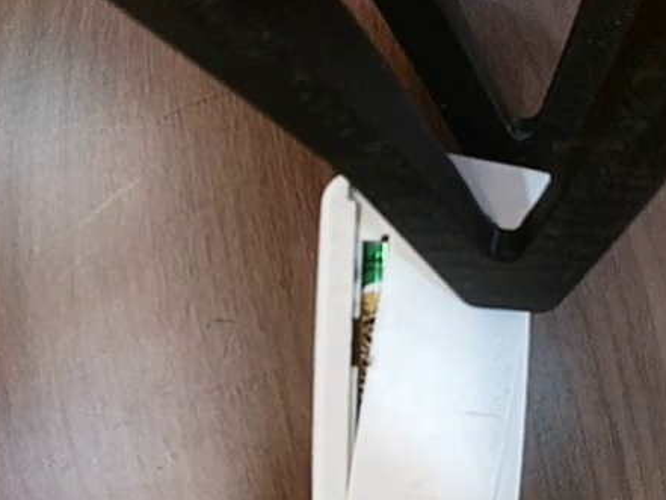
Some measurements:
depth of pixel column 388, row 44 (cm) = 10.7
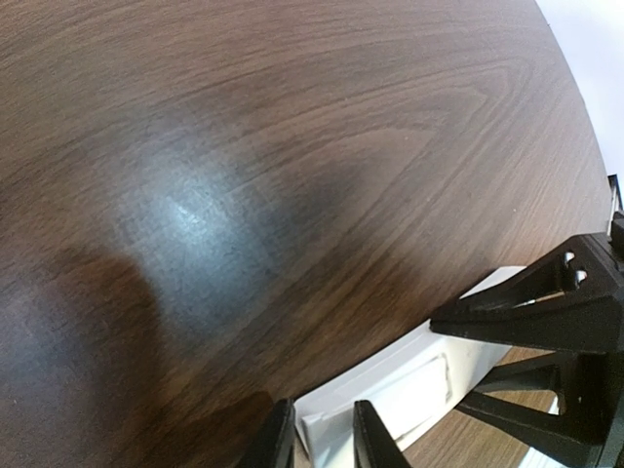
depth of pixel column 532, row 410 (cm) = 10.7
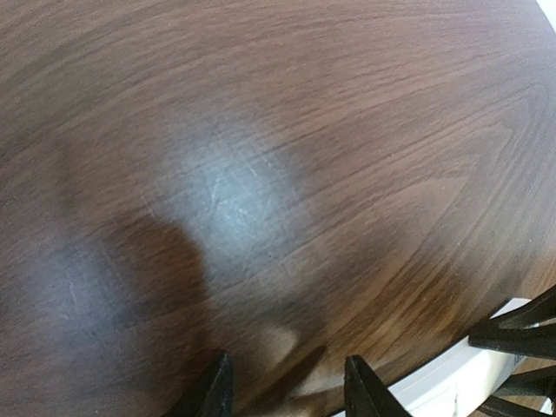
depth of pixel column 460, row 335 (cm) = 13.2
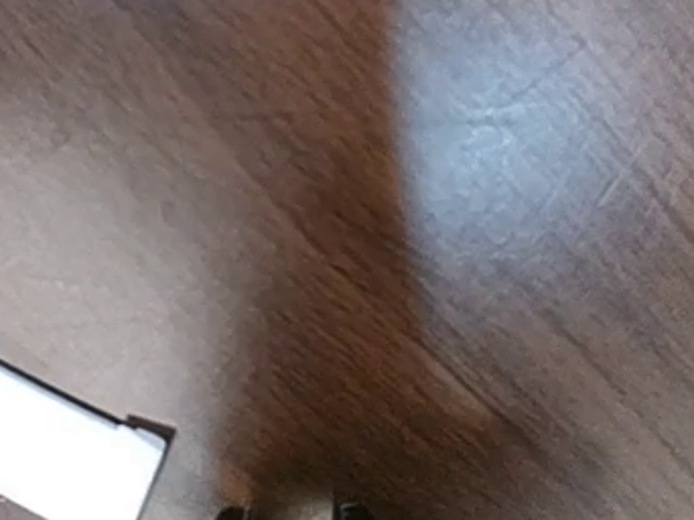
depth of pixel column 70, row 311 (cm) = 9.4
